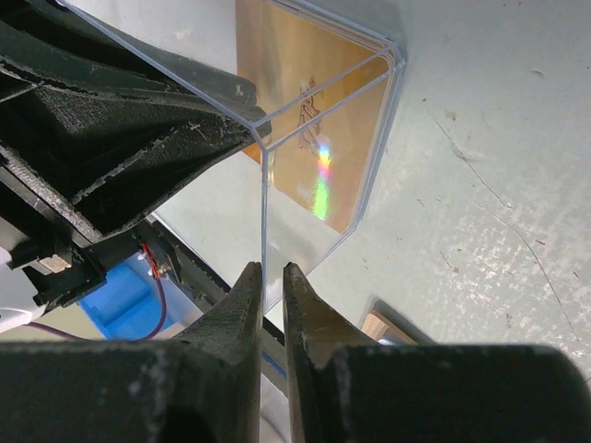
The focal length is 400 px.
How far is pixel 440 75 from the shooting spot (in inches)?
4.71

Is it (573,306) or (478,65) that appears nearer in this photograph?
(478,65)

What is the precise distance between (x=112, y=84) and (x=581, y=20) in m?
0.123

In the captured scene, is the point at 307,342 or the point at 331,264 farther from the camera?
the point at 331,264

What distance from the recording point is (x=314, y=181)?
0.573ft

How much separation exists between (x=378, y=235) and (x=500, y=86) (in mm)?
86

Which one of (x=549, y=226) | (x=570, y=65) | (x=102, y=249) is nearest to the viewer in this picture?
(x=570, y=65)

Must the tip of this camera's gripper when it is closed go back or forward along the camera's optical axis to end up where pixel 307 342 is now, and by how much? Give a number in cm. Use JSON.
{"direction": "back", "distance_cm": 7.5}

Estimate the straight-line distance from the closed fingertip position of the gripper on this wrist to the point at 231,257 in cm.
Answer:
19.3

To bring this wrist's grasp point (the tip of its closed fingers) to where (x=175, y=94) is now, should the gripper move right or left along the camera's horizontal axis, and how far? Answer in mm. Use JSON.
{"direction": "left", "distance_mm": 33}

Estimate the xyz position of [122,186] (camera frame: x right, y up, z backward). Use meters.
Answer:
(-0.067, 0.013, -0.151)

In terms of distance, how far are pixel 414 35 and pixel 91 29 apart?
109mm

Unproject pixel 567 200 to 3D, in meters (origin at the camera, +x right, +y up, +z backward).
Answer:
(0.076, 0.006, -0.115)

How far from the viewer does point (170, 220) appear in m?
0.404

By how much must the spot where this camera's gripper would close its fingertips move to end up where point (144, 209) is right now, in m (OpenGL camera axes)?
(-0.051, 0.022, -0.004)

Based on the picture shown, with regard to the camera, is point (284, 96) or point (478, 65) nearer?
point (478, 65)

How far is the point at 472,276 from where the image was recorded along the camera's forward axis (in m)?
0.156

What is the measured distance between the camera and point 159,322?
0.717m

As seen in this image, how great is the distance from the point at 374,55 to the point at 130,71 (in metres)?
0.079

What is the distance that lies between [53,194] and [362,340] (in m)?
0.108

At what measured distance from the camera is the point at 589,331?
0.133 metres

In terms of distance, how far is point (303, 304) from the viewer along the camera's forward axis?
10.0 cm

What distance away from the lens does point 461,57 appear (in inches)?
4.45

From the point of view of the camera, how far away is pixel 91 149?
135mm

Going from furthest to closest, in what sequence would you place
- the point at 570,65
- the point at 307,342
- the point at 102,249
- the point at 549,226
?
the point at 102,249, the point at 549,226, the point at 570,65, the point at 307,342

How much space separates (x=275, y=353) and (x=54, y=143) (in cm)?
31.1

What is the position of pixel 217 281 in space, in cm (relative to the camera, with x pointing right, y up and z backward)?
(-8.1, -6.2, -40.7)
